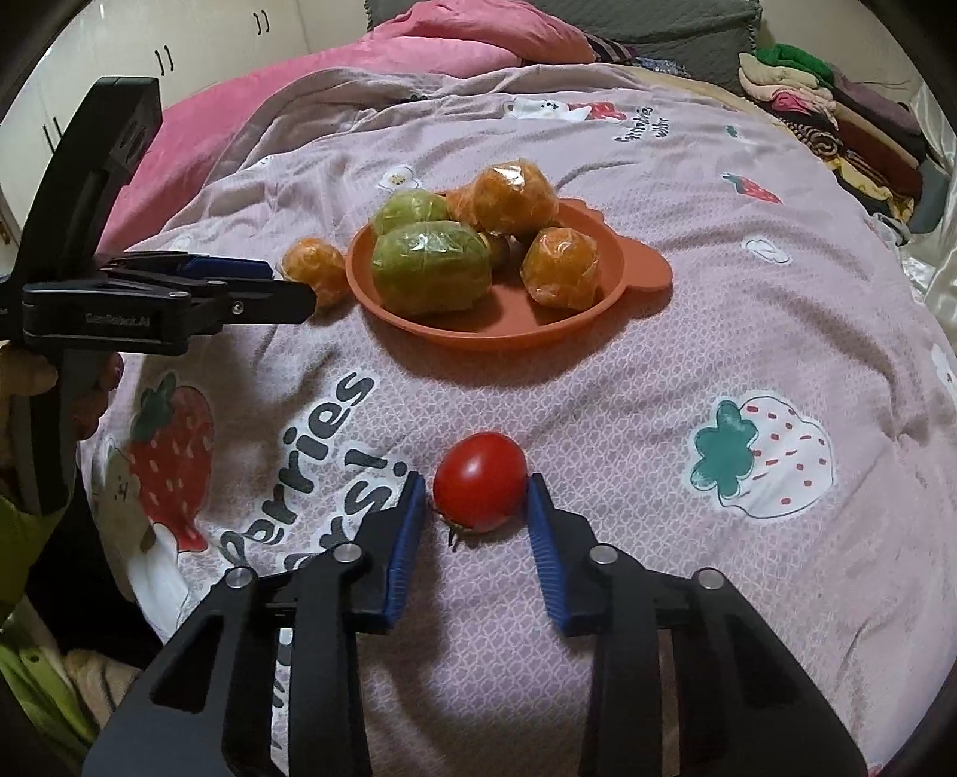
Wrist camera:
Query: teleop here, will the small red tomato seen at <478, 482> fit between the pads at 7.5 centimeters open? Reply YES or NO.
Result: YES.
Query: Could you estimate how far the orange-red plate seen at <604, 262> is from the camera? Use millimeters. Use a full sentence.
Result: Looking through the camera, the orange-red plate seen at <604, 262> is about 160 millimeters away.
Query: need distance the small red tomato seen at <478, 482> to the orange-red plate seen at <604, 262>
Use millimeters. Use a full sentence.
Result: Between the small red tomato seen at <478, 482> and the orange-red plate seen at <604, 262>, the distance is 120 millimeters.
